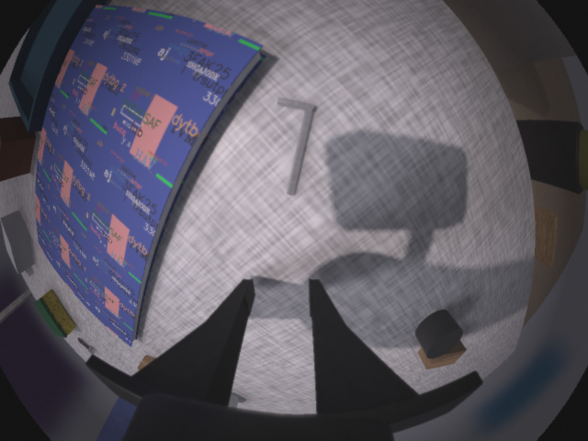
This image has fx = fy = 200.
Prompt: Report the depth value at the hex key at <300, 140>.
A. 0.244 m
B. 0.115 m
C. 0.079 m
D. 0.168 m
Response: C

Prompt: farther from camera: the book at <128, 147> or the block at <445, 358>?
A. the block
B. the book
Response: A

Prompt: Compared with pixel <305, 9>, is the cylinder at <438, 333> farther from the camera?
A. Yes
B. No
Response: A

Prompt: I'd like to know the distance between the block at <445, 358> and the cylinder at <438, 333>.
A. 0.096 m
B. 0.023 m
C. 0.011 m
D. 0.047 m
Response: D

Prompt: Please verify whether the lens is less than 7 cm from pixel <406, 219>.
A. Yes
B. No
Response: B

